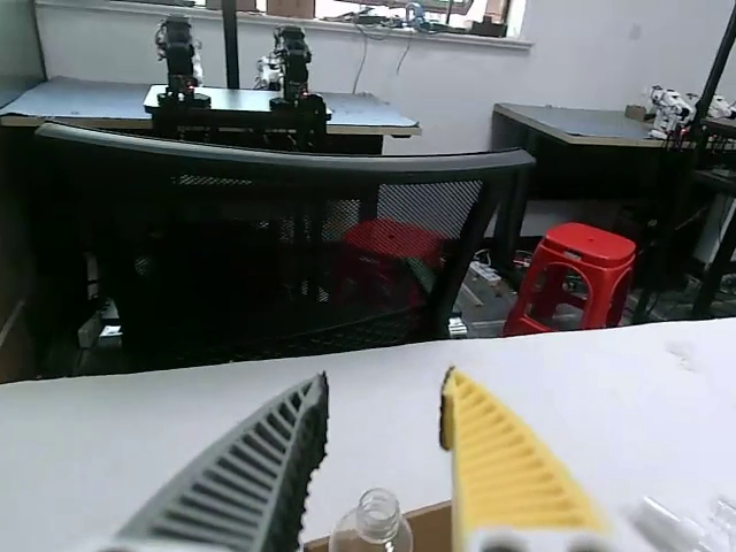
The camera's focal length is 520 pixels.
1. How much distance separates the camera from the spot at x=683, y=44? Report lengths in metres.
Roughly 2.389m.
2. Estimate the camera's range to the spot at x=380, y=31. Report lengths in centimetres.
That's 209.2cm.
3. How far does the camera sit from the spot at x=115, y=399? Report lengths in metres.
Depth: 0.428m.
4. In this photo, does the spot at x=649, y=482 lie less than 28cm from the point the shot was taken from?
no
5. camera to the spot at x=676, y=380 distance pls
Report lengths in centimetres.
Somewhere near 47.8cm.
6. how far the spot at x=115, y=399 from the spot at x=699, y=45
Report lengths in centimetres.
I'd say 286.4cm.
